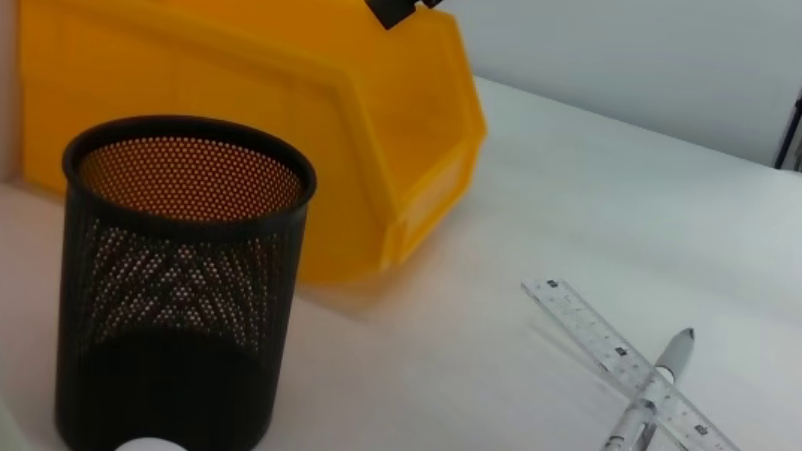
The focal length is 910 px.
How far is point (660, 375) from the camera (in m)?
0.43
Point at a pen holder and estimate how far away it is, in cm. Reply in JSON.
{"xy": [192, 301], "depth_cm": 29.4}
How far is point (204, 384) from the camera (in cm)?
30.8
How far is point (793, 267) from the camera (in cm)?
59.5
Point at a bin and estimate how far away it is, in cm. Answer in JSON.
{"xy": [165, 23], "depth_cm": 41.1}
